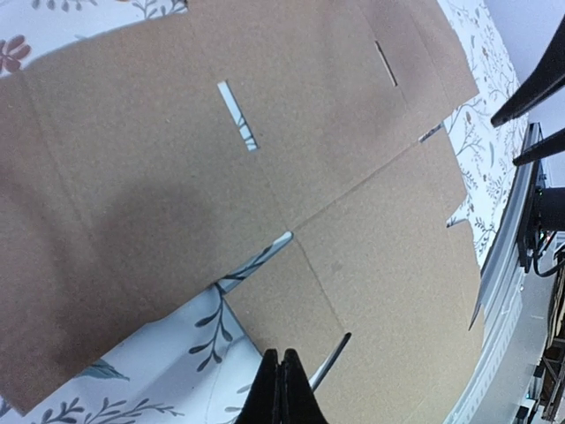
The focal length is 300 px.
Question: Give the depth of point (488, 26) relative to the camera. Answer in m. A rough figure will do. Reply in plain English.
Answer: The estimated depth of point (488, 26) from the camera is 0.30 m.

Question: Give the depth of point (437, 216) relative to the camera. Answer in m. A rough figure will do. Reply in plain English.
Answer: The estimated depth of point (437, 216) from the camera is 0.18 m.

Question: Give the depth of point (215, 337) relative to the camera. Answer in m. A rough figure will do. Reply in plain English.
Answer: The estimated depth of point (215, 337) from the camera is 0.10 m.

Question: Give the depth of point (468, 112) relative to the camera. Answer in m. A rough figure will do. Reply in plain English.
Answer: The estimated depth of point (468, 112) from the camera is 0.22 m.

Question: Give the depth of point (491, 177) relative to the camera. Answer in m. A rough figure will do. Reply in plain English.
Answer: The estimated depth of point (491, 177) from the camera is 0.24 m.

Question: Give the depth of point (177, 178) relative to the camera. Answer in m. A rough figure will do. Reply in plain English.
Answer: The estimated depth of point (177, 178) from the camera is 0.10 m.

